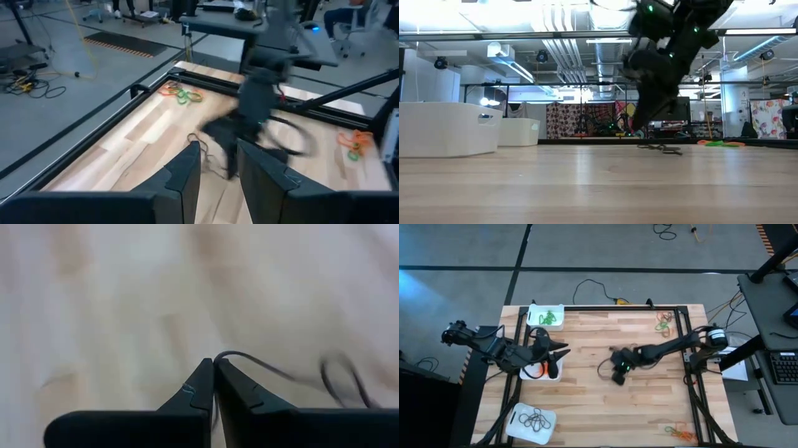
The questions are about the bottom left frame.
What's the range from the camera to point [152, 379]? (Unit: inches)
6 in
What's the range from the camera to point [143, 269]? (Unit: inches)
7 in
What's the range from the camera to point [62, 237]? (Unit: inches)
8 in
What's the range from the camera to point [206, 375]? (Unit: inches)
3 in
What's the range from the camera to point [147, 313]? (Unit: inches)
7 in
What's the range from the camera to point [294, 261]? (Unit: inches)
6 in
